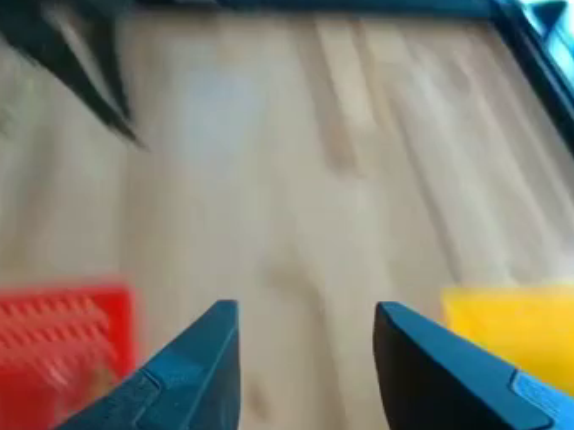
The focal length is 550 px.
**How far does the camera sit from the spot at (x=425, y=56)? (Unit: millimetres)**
Approx. 512 millimetres.

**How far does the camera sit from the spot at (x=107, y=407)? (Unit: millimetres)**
Approx. 63 millimetres.

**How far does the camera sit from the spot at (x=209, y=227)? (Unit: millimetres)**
Approx. 362 millimetres.

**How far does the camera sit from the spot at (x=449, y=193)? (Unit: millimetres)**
Approx. 408 millimetres.

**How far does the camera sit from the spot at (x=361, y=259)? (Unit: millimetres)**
Approx. 361 millimetres.

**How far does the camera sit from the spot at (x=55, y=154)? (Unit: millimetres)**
Approx. 384 millimetres.

